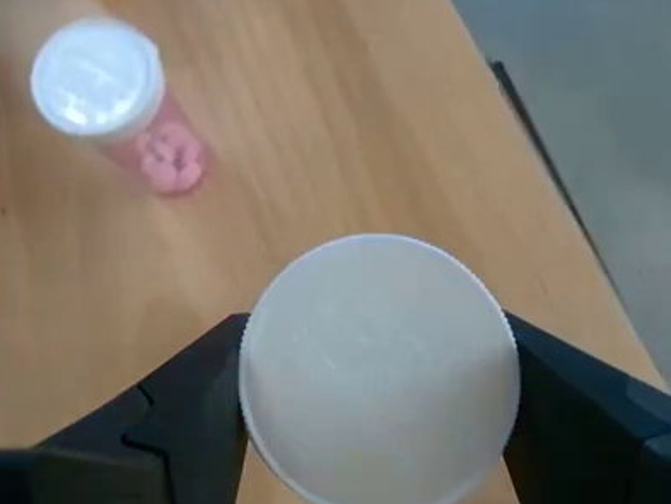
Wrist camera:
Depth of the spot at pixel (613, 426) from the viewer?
65 mm
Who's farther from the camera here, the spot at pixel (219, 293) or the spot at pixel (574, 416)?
the spot at pixel (219, 293)
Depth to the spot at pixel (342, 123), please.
173 mm
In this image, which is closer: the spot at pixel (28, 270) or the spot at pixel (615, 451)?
the spot at pixel (615, 451)
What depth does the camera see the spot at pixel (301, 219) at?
169 mm
